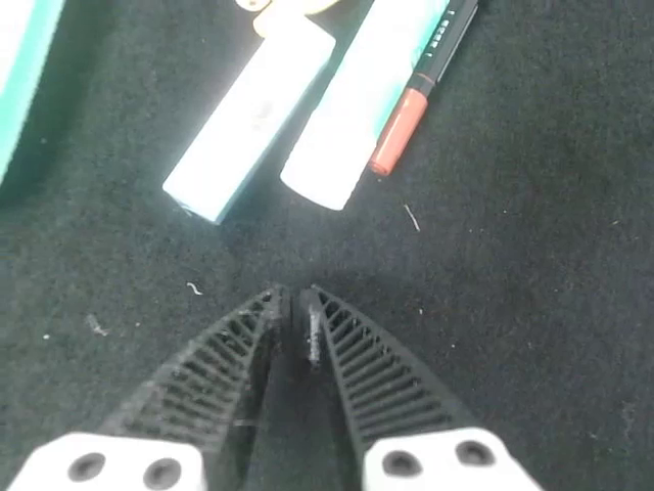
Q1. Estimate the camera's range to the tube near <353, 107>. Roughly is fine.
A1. ~131 millimeters.

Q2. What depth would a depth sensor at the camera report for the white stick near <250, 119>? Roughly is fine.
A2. ~126 millimeters.

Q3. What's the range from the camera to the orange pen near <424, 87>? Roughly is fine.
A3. ~144 millimeters.

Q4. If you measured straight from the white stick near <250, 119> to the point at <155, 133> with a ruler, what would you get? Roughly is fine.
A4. ~31 millimeters.

